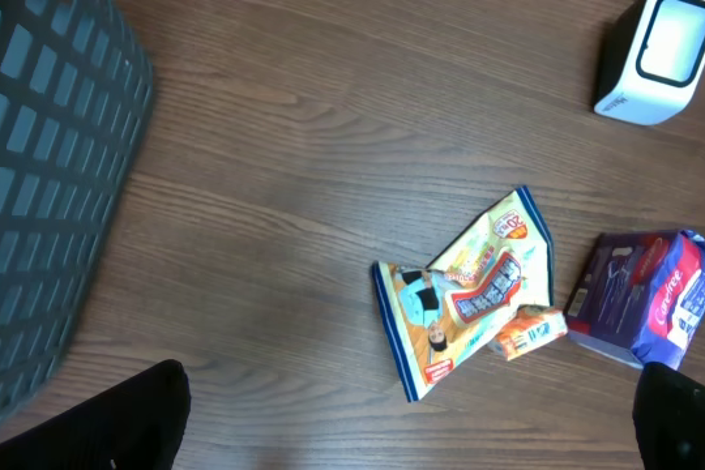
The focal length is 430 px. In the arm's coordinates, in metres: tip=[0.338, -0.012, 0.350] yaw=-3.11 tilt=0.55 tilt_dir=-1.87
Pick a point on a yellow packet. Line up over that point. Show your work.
Yellow packet: at (448, 302)
Where the gripper would land: (337, 286)
Error right in the picture ≈ 0.107 m
Error up in the picture ≈ -0.012 m
Picture right, in the arm's axes = (cos(yaw), sin(yaw)) = (cos(-3.11), sin(-3.11)) = (-1.000, -0.032)
Picture up, in the arm's axes = (-sin(yaw), cos(yaw)) = (0.032, -1.000)
Move = error right * picture right + error up * picture up = 0.107 * (-1.000, -0.032) + (-0.012) * (0.032, -1.000) = (-0.107, 0.009) m
New position = tip + move = (0.338, -0.012) + (-0.107, 0.009) = (0.231, -0.003) m
Length of the move = sqrt((-0.107)^2 + 0.009^2) = 0.107 m
Lined up already (within 0.02 m)? 0.107 >= 0.02, so no
